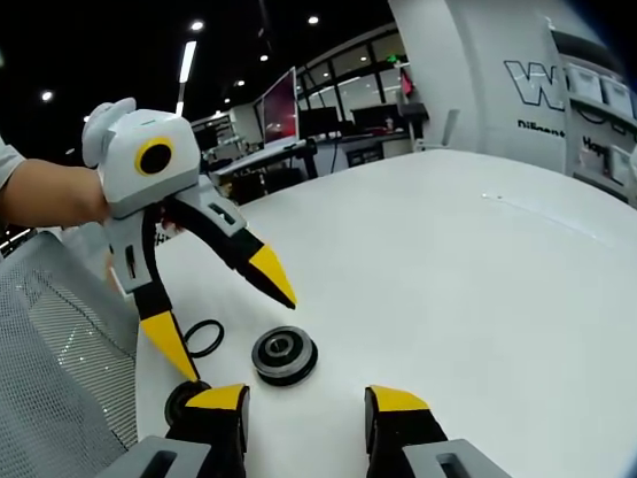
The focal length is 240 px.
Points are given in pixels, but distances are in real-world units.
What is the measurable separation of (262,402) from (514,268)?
0.264 meters

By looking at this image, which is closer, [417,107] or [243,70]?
[417,107]

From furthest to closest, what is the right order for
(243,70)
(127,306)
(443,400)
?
(243,70) > (127,306) > (443,400)

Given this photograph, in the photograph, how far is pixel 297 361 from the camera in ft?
0.448

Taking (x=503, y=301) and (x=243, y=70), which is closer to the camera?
(x=503, y=301)

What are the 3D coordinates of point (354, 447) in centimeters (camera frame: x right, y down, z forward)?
(2.1, 11.0, 9.3)

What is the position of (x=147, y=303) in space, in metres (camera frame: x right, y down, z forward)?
(-0.106, 0.037, 0.119)

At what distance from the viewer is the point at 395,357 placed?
14.4cm

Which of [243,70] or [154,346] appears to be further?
[243,70]

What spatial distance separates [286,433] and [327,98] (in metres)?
4.399

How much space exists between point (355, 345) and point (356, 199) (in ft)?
1.085

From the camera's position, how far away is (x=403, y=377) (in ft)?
0.421

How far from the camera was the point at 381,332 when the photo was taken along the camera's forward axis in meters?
0.167

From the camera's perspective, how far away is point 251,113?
4.469 meters

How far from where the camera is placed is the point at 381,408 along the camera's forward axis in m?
0.072

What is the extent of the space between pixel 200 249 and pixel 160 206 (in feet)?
0.776

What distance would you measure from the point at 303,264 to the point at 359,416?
184 mm

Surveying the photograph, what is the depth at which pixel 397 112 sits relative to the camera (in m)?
2.314

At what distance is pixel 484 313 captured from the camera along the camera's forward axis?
156mm

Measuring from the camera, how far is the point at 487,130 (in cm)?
149.5

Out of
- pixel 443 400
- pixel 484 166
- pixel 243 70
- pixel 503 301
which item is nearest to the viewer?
pixel 443 400

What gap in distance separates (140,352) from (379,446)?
0.810 ft

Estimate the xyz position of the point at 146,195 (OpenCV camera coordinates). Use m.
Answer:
(-0.122, -0.035, 0.140)
